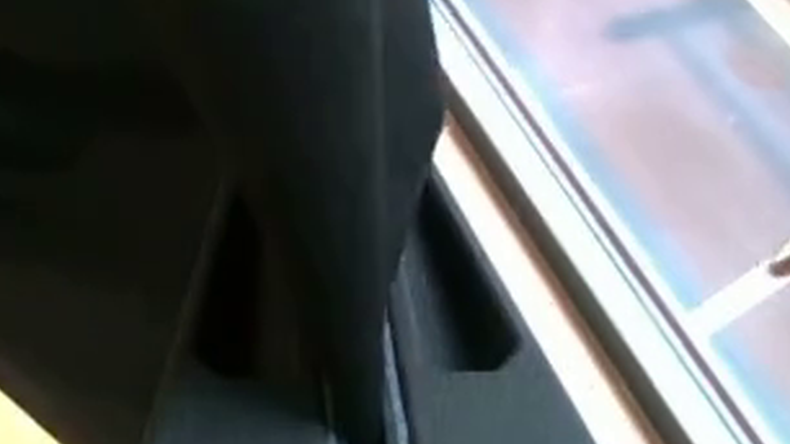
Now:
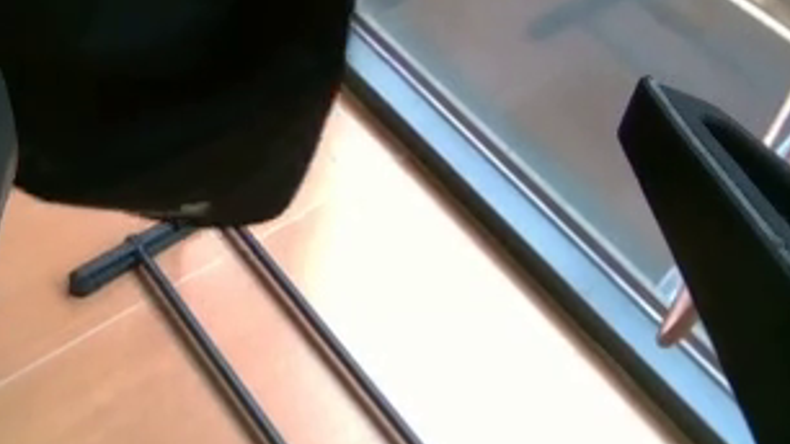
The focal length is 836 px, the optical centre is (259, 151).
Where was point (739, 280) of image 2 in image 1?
on the gripper
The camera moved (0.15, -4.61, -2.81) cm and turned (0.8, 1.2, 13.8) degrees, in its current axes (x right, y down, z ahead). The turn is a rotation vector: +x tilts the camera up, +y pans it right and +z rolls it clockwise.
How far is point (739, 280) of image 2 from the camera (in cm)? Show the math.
Same point in image 1: it moves with the camera, so can't triangulate
Depth by eye ≈ 11.9 cm
